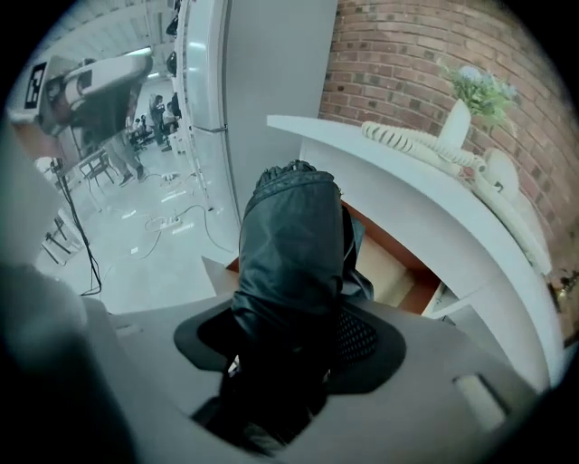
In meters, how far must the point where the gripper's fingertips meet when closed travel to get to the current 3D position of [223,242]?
0.894

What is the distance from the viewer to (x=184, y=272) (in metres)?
0.694

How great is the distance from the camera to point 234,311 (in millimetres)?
75

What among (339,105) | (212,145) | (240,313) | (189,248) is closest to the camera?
(240,313)

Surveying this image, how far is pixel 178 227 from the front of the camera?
0.899m

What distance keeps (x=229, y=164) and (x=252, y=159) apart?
0.345 feet

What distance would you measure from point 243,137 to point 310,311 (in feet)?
1.852

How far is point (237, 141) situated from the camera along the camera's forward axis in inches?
17.25

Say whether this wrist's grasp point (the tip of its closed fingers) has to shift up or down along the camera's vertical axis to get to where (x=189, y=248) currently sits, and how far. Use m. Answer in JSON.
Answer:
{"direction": "down", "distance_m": 0.093}

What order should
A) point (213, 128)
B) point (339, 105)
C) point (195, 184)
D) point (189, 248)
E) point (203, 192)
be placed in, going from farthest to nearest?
point (195, 184) > point (203, 192) > point (189, 248) > point (339, 105) > point (213, 128)

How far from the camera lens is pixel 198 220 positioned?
3.189ft

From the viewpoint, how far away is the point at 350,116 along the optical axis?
1.748 ft

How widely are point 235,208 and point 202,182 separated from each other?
531 mm

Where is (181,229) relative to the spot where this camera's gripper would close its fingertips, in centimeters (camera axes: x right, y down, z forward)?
(-83.6, -3.5, 78.7)

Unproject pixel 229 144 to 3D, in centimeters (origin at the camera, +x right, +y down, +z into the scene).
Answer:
(-22.0, -29.9, 42.6)

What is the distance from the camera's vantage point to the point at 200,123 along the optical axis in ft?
1.338

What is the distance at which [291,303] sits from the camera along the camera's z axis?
7.7cm

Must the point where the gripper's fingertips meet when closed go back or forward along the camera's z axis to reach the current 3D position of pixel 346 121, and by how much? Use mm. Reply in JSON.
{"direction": "forward", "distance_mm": 460}

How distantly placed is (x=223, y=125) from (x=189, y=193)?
45.80 inches

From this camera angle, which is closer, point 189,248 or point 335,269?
point 335,269

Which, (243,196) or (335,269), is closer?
(335,269)

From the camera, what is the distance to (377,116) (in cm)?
44.1

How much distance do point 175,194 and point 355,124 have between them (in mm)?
1667

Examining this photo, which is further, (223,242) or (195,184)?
(195,184)

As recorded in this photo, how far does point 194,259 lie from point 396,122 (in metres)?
1.287

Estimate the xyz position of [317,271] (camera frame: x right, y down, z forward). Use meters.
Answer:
(0.017, 0.028, 0.083)

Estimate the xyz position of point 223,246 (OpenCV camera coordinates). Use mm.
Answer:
(-443, 131, 855)
